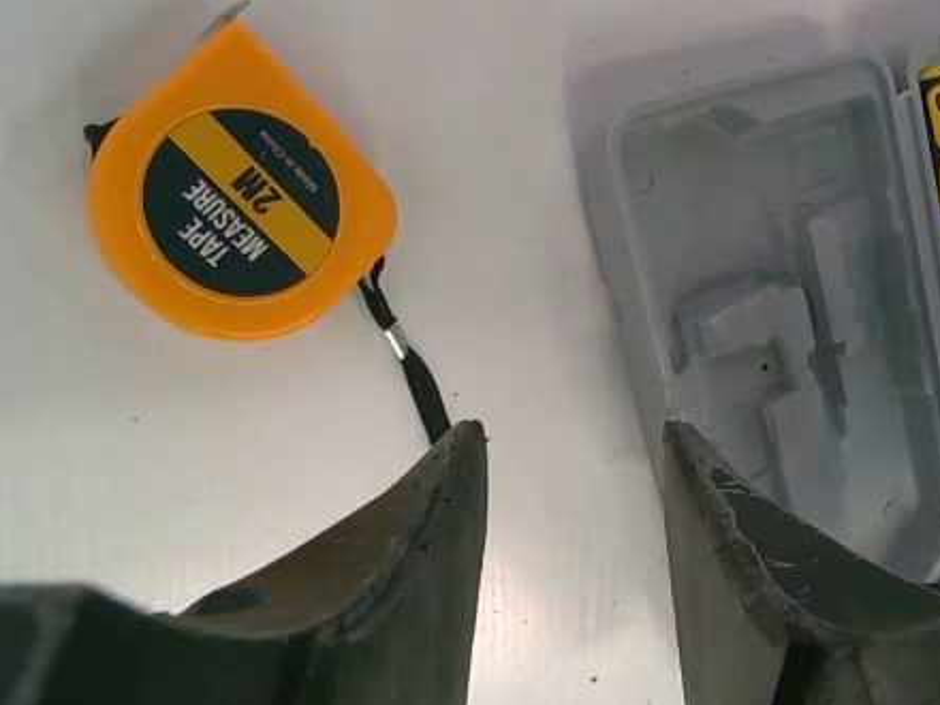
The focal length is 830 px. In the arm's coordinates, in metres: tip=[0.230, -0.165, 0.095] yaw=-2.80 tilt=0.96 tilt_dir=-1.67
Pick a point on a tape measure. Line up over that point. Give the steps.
Tape measure: at (240, 212)
Going straight down, the gripper lands at: (410, 399)
Error right in the picture ≈ -0.045 m
Error up in the picture ≈ 0.046 m
Picture right, in the arm's axes = (cos(yaw), sin(yaw)) = (cos(-2.80), sin(-2.80)) = (-0.942, -0.335)
Picture up, in the arm's axes = (-sin(yaw), cos(yaw)) = (0.335, -0.942)
Move = error right × picture right + error up × picture up = -0.045 × (-0.942, -0.335) + 0.046 × (0.335, -0.942) = (0.058, -0.028) m
Target = tip + move = (0.230, -0.165) + (0.058, -0.028) = (0.288, -0.193) m
Length of the move = √(0.058² + (-0.028)²) = 0.064 m
Already lined up (within 0.02 m)? 0.064 ≥ 0.02, so no
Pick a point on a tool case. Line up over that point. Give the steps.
Tool case: at (795, 319)
Going straight down, the gripper lands at: (410, 399)
Error right in the picture ≈ 0.127 m
Error up in the picture ≈ 0.020 m
Picture right, in the arm's axes = (cos(yaw), sin(yaw)) = (cos(-2.80), sin(-2.80)) = (-0.942, -0.335)
Picture up, in the arm's axes = (-sin(yaw), cos(yaw)) = (0.335, -0.942)
Move = error right × picture right + error up × picture up = 0.127 × (-0.942, -0.335) + 0.020 × (0.335, -0.942) = (-0.113, -0.061) m
Target = tip + move = (0.230, -0.165) + (-0.113, -0.061) = (0.117, -0.226) m
Length of the move = √((-0.113)² + (-0.061)²) = 0.128 m
Already lined up (within 0.02 m)? 0.128 ≥ 0.02, so no
